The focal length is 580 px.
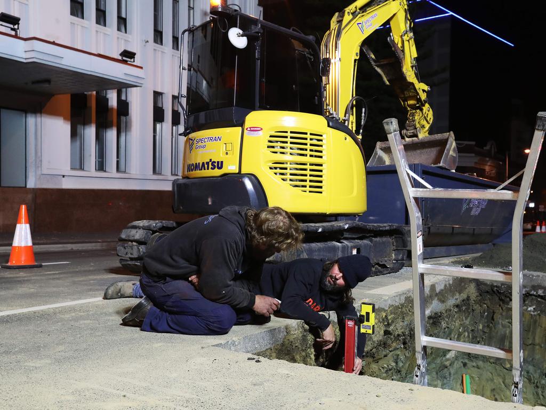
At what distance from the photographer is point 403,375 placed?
5.74 meters

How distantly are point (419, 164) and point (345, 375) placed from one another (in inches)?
247

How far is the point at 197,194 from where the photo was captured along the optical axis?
22.5ft

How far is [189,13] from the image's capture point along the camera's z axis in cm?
2028

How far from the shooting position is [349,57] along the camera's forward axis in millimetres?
8609

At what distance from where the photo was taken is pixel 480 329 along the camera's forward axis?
760 centimetres

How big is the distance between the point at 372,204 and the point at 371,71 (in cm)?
1296

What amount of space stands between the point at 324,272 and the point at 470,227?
23.2 ft

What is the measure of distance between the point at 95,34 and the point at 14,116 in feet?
11.3

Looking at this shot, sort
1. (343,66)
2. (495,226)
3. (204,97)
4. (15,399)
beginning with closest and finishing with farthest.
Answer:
(15,399), (204,97), (343,66), (495,226)

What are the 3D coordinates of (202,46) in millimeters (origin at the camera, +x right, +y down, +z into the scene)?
(-876, -1976, 7199)

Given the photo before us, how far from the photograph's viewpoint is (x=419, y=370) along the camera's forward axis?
358 centimetres

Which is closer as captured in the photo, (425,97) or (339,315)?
(339,315)

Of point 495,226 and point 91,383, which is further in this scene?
point 495,226

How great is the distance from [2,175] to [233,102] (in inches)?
423

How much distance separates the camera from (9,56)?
40.8ft

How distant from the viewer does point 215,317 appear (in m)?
4.15

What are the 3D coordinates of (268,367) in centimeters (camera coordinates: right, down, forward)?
(-3, 96, 341)

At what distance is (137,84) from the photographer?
15625mm

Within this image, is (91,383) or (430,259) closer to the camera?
(91,383)

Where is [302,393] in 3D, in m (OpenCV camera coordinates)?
(0.15, 0.96, 2.96)

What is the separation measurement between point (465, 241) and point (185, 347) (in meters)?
8.45

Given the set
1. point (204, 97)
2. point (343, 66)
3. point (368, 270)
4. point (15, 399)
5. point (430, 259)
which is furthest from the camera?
point (430, 259)
